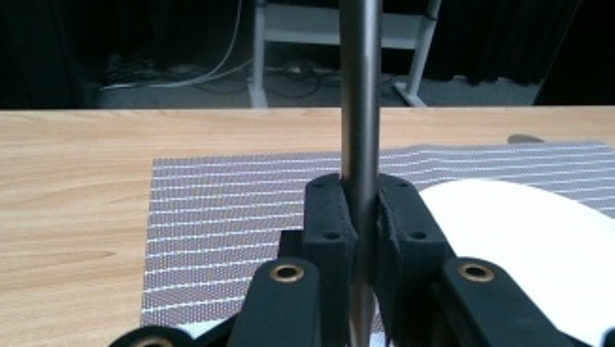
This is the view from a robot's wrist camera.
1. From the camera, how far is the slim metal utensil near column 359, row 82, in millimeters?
About 88 mm from the camera.
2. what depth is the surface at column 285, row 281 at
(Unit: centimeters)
It's 6.8 cm away.
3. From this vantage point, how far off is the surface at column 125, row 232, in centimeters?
Close to 25.4 cm.
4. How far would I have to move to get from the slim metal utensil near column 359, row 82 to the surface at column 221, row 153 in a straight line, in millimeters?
That's roughly 259 mm.
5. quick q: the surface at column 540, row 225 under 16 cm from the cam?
No.
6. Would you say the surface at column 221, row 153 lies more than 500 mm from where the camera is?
No.
